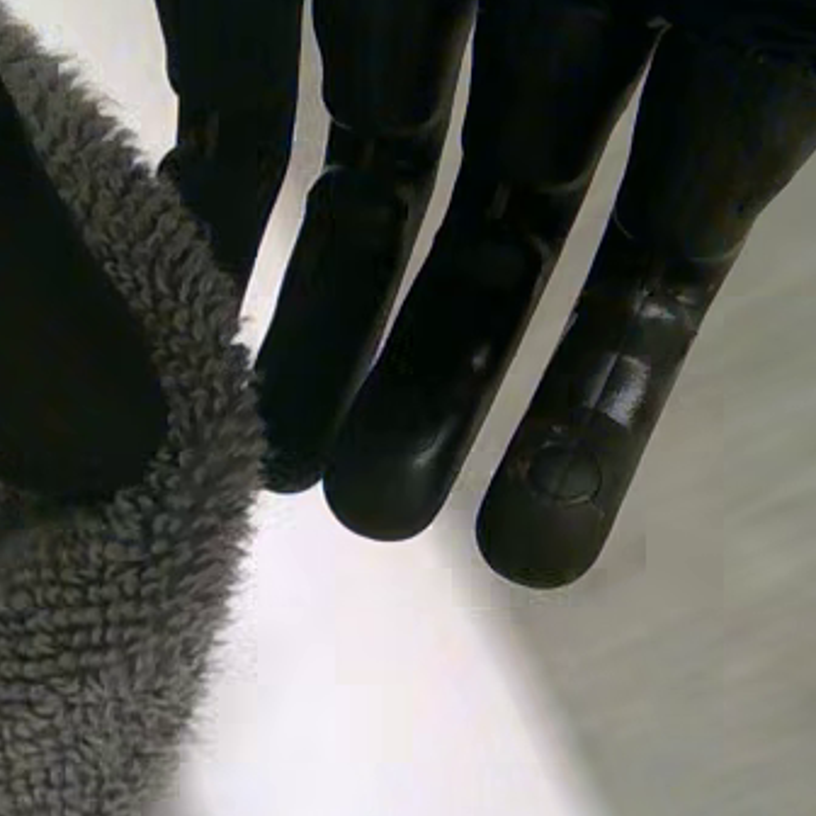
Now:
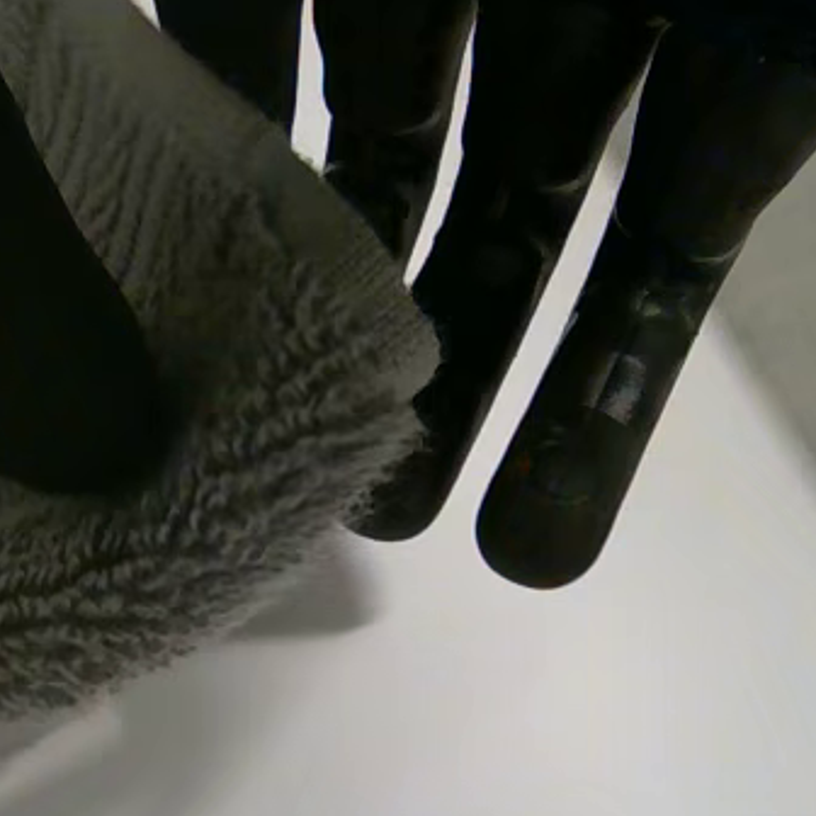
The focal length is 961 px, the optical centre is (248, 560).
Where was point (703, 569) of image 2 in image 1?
out of view
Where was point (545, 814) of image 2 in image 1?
out of view
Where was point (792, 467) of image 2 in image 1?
out of view
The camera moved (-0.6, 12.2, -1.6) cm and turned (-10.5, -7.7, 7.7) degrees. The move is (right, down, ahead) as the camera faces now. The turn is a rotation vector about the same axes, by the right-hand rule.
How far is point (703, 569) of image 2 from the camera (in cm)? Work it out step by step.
In image 1: out of view, so can't triangulate
Depth by eye ≈ 47.2 cm
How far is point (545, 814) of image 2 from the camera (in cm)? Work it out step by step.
In image 1: out of view, so can't triangulate
Depth by eye ≈ 33.2 cm
